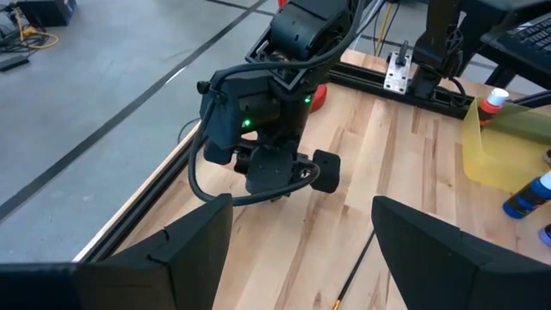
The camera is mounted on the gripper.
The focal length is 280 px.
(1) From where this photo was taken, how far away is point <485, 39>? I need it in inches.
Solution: The depth is 29.6 in.
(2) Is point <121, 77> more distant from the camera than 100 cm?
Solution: Yes
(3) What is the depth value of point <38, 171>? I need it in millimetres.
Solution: 1451 mm or so.
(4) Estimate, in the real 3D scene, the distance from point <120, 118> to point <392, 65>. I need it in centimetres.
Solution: About 165.2 cm.
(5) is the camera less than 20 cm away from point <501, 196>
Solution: No
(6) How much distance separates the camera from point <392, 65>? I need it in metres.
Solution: Point <392, 65> sits about 0.697 m away.
